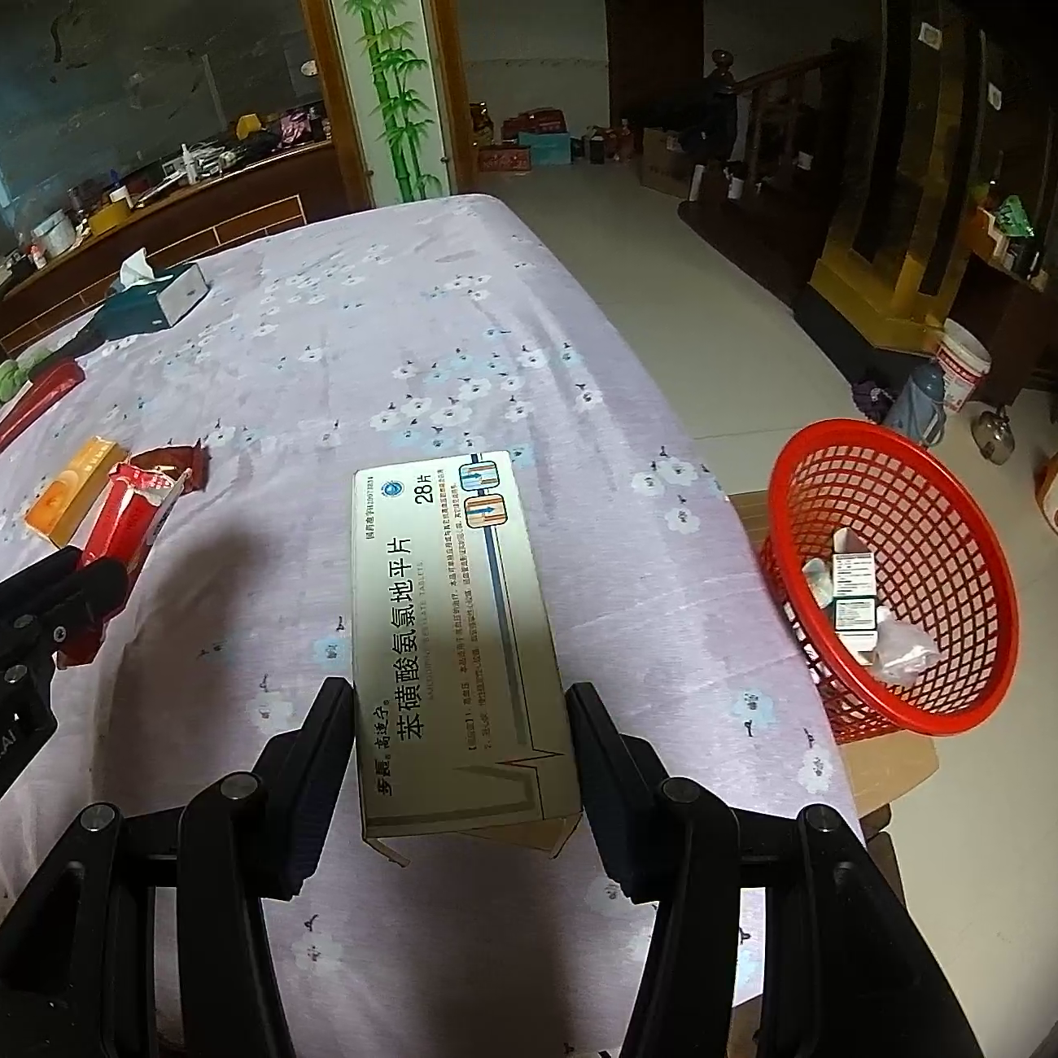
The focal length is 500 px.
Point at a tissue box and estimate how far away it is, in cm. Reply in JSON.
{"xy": [146, 306], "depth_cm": 45.4}
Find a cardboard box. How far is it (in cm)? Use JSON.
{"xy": [463, 725], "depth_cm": 11.0}
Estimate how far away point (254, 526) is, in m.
0.288
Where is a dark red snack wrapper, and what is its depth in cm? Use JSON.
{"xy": [137, 497], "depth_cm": 15.0}
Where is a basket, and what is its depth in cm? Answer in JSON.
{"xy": [842, 472], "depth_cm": 26.4}
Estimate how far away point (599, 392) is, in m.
0.307
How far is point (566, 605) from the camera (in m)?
0.232
